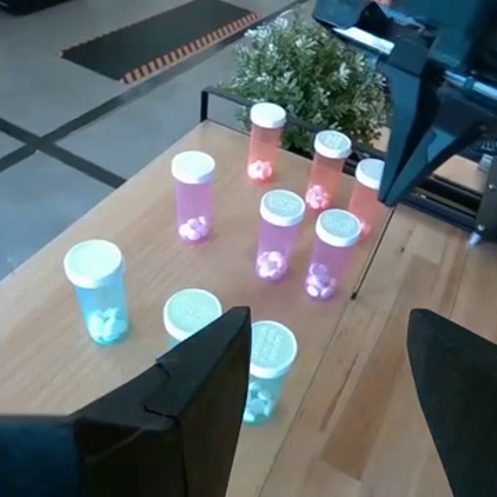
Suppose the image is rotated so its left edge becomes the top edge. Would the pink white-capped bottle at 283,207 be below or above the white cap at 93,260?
below
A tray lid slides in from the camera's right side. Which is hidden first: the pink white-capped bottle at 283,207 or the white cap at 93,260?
the pink white-capped bottle
